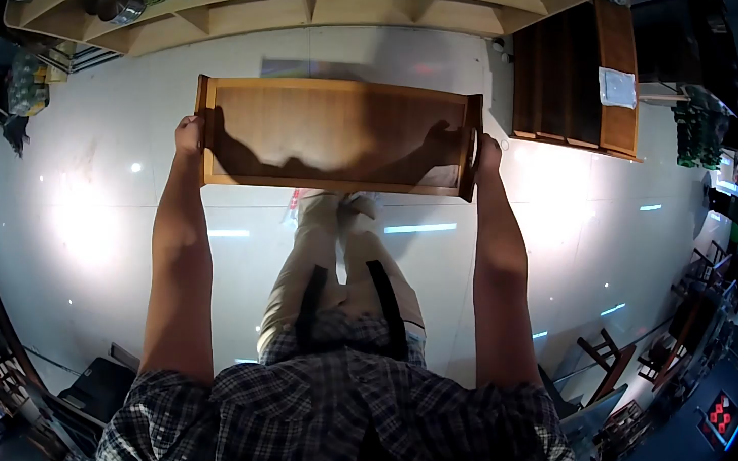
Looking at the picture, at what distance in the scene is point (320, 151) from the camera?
672mm

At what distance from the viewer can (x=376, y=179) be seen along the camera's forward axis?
723 mm

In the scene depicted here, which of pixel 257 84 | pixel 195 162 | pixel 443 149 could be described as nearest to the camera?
pixel 195 162

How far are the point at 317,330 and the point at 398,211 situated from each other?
0.992 metres

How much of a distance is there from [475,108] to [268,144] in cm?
49.3

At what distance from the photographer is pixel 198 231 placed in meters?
0.366

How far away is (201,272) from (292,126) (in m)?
0.419

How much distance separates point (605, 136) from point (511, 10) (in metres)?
0.713

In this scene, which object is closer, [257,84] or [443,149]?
[257,84]

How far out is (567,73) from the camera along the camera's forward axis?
90.5 cm

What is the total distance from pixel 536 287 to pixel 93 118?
2.861m

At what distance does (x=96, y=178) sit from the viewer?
118.9cm

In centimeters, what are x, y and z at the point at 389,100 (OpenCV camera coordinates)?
(5.1, -28.8, 65.0)

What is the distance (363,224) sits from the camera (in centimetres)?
124.8

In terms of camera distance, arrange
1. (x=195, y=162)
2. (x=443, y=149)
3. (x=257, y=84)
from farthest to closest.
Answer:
(x=443, y=149)
(x=257, y=84)
(x=195, y=162)

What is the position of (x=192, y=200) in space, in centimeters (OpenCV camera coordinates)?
(-25.2, -3.8, 39.3)

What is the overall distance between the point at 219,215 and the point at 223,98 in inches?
33.01

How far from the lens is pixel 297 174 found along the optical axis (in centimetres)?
68.7

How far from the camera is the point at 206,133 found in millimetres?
606

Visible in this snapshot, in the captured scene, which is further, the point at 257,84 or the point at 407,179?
the point at 407,179

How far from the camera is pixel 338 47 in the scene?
1159 millimetres

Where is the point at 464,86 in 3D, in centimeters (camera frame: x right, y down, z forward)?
(46.7, -65.3, 130.1)
